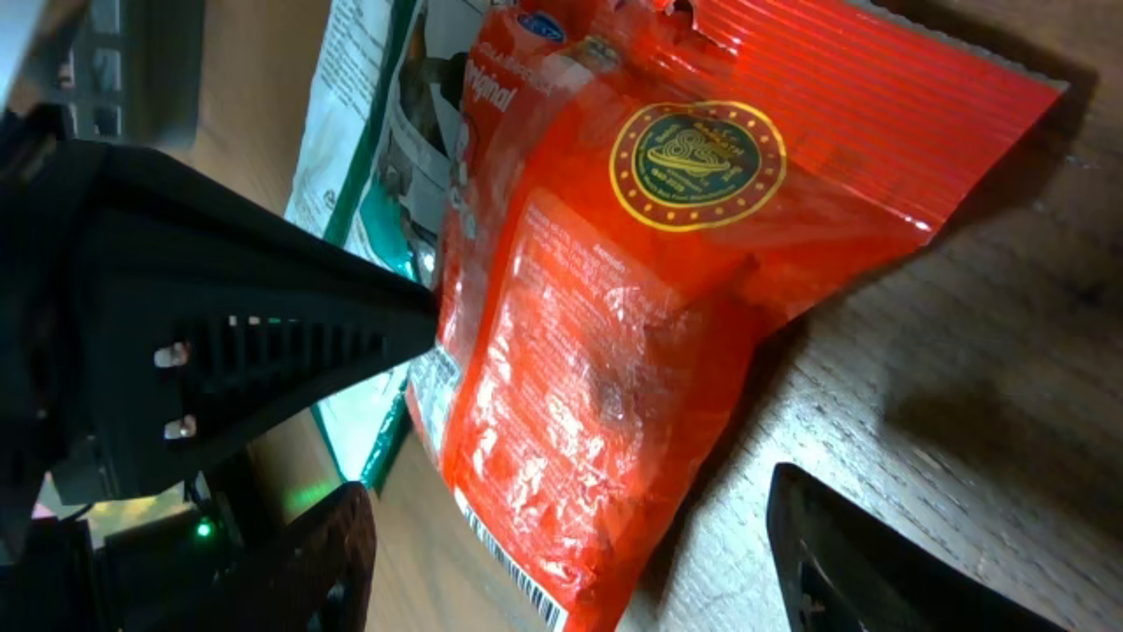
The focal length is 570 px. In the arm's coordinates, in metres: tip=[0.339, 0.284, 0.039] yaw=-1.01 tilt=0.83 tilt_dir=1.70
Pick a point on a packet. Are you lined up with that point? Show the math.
Packet: at (720, 155)
Where the gripper would land if it went straight down: (629, 488)
Gap right in the image ≈ 0.014 m
Gap up in the image ≈ 0.062 m
Image right, in the arm's axes = (cos(yaw), sin(yaw)) = (cos(-1.01), sin(-1.01)) = (0.532, -0.847)
Image up, in the arm's axes = (-sin(yaw), cos(yaw)) = (0.847, 0.532)
Move = gap right * image right + gap up * image up = 0.014 * (0.532, -0.847) + 0.062 * (0.847, 0.532) = (0.060, 0.021) m
Goal = tip + move = (0.339, 0.284) + (0.060, 0.021) = (0.399, 0.305) m
Distance to move = sqrt(0.060^2 + 0.021^2) = 0.064 m
Lined up (within 0.02 m)? 0.064 >= 0.02, so no
